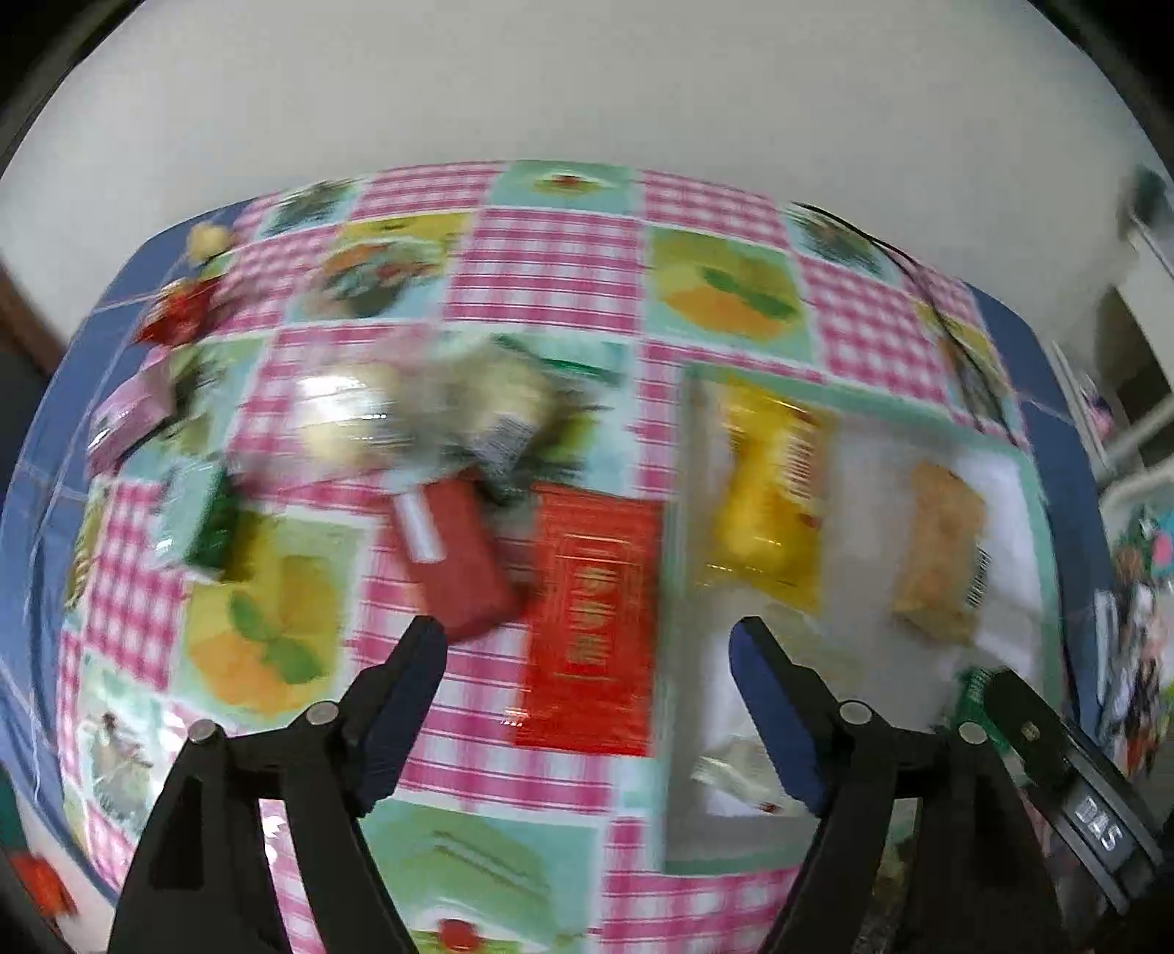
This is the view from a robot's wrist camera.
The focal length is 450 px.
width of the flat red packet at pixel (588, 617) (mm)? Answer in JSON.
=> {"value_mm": 54}
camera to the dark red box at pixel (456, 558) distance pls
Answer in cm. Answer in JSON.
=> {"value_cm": 17.6}
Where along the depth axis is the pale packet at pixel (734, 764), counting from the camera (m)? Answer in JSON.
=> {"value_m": 0.158}
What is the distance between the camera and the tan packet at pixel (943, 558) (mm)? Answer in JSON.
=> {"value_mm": 176}
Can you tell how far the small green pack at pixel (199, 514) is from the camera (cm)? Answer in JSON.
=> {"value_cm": 16.9}
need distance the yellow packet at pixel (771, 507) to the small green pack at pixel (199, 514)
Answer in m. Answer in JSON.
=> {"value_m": 0.272}
